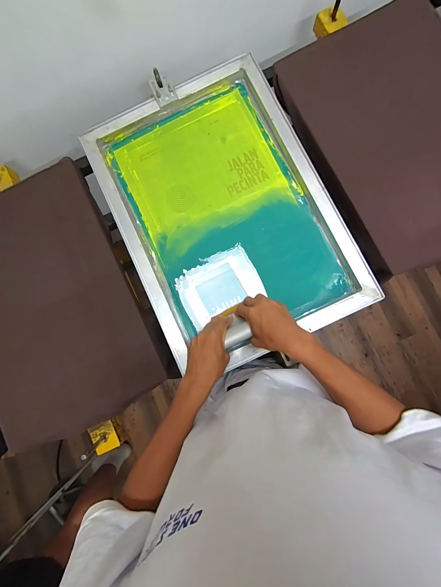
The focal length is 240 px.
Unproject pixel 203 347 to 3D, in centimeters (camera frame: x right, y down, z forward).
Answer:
(-2.8, 9.2, 40.2)

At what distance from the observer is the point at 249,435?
27.0 centimetres

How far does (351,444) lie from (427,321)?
1507 mm

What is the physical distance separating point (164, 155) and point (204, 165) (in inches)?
4.28

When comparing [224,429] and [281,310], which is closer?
[224,429]

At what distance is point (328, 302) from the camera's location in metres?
0.54

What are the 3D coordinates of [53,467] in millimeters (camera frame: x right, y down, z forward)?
(-983, 1024, 1385)

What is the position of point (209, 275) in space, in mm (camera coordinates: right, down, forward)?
(-27, -42, 559)

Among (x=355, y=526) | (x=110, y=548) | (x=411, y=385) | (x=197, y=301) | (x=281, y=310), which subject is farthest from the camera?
(x=411, y=385)

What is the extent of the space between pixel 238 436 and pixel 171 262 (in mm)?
400

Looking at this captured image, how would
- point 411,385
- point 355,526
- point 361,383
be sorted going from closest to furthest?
point 355,526 → point 361,383 → point 411,385

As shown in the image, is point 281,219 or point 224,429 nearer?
point 224,429

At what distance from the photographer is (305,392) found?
0.39 m

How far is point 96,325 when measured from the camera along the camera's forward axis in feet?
1.92

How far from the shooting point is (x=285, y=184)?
0.57 metres

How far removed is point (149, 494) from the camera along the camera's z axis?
33.0 cm

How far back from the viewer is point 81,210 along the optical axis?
61.1 cm

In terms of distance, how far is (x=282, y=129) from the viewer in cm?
56.8

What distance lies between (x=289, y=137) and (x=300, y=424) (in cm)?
60.4

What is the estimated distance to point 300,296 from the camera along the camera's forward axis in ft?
1.79

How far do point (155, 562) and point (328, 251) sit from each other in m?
0.56

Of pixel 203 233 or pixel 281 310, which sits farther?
pixel 203 233

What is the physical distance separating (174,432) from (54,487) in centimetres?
160.1
